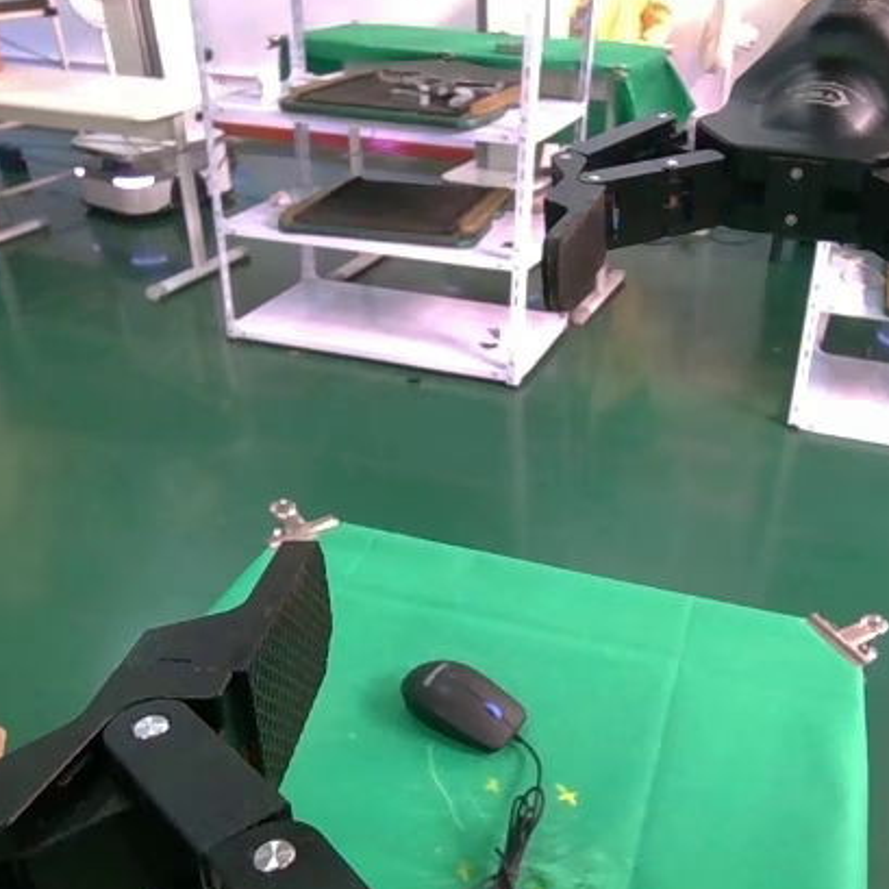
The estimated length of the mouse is 10.0 cm.
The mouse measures 5.3 cm across.
